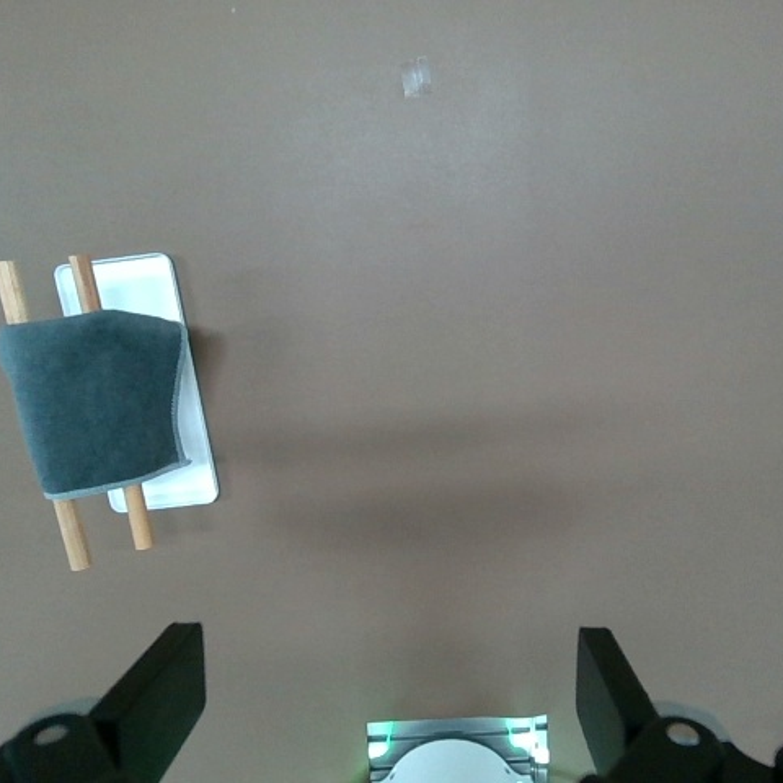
planar end effector move to the cloth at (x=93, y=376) = Left 25.0 cm; up 5.1 cm.
the cloth forward distance from tips along the tool axis = 32.1 cm.
